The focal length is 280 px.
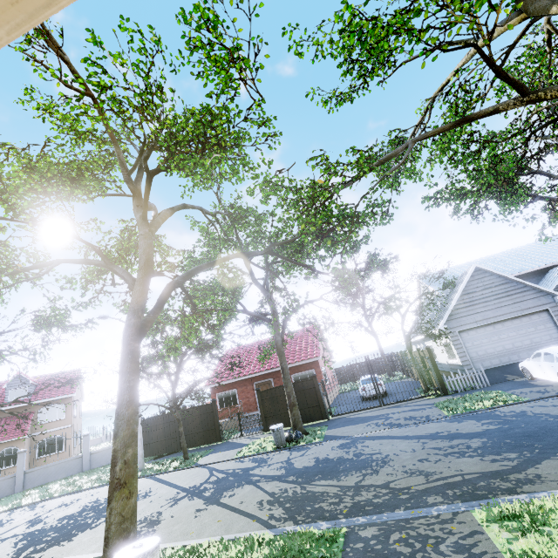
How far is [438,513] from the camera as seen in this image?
529 cm

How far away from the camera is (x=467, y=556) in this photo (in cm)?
394

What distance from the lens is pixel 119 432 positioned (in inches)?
248

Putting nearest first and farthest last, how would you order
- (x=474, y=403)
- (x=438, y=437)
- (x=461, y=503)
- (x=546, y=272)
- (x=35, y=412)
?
(x=461, y=503) → (x=438, y=437) → (x=474, y=403) → (x=546, y=272) → (x=35, y=412)

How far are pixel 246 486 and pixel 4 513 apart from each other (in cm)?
1428

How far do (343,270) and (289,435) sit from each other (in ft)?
28.5

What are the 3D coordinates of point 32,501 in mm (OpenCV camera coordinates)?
(-13201, 11939, 14953)

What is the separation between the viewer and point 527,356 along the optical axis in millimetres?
16094

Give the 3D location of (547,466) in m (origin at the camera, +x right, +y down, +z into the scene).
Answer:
(5.69, 3.97, 5.92)

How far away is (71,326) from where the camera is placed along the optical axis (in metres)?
14.2

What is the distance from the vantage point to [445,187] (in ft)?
55.6

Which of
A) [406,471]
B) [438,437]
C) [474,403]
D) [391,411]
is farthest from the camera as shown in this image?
[391,411]

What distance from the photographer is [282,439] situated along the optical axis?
1318cm

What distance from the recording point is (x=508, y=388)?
13156 millimetres

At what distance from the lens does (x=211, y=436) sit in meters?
18.0

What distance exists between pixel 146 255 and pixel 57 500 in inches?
582

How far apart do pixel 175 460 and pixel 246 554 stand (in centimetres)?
1254

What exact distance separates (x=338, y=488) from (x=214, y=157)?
1044 cm

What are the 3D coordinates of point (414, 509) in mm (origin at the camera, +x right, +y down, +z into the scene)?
(2720, 4627, 5598)

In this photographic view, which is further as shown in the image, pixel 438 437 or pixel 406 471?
pixel 438 437

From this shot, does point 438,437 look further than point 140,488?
No

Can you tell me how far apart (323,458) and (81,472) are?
2037cm

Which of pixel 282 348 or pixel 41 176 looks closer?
pixel 41 176
